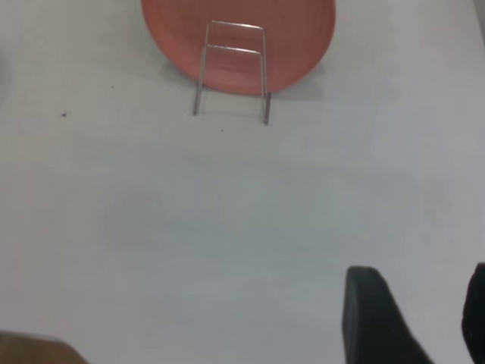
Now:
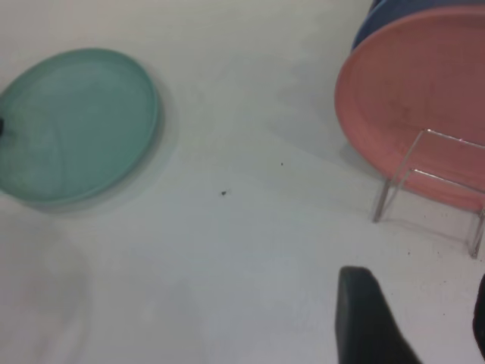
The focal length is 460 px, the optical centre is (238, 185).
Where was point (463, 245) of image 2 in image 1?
[257, 118]
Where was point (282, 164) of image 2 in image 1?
[114, 87]
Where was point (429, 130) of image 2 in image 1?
[216, 31]
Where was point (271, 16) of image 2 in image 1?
out of view
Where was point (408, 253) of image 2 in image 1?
[222, 131]
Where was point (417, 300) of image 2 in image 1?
[233, 159]
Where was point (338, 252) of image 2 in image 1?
[170, 140]
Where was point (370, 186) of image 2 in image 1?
[187, 92]
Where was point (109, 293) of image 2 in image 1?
out of view
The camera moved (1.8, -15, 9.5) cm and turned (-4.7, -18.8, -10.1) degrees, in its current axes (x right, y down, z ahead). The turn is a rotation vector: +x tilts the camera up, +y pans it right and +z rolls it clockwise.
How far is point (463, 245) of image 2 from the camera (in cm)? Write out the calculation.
Match in image 1: (257, 118)
Lens distortion: small
Corrected for the turn = (257, 118) rotated by (4.7, 18.8, 10.1) degrees = (434, 91)
Shift in y = 91 - 245 = -154 px
Pixels from centre = 91 - 185 = -94 px
Depth = (focal length * move down - pixels from centre * move ahead) / shift = (460 * (-15) - (-94) * 9.5) / (-154) = (-6900 - (-893)) / (-154) = -6007 / (-154) = 39.0 cm
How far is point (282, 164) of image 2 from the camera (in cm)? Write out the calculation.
Match in image 1: (114, 87)
Lens distortion: small
Corrected for the turn = (114, 87) rotated by (4.7, 18.8, 10.1) degrees = (288, 43)
Shift in y = 43 - 164 = -121 px
Pixels from centre = 43 - 185 = -142 px
Depth = (focal length * move down - pixels from centre * move ahead) / shift = (460 * (-15) - (-142) * 9.5) / (-121) = (-6900 - (-1349)) / (-121) = -5551 / (-121) = 45.9 cm
